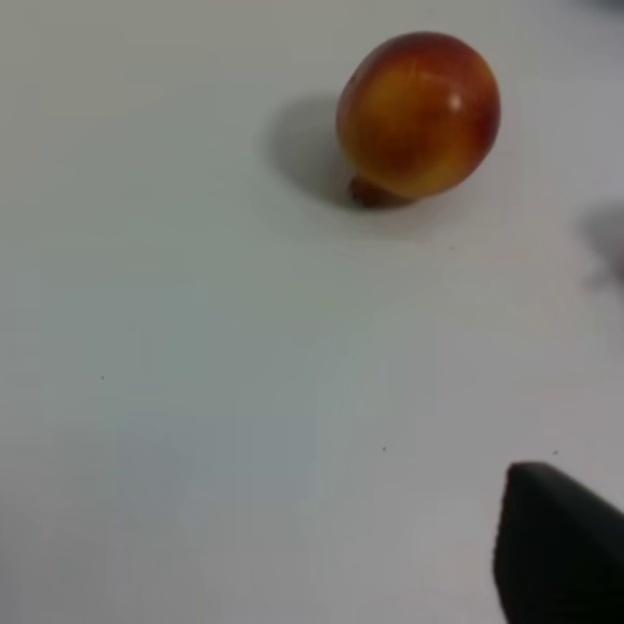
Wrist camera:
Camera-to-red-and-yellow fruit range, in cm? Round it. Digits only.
36
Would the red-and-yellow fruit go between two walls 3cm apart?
no
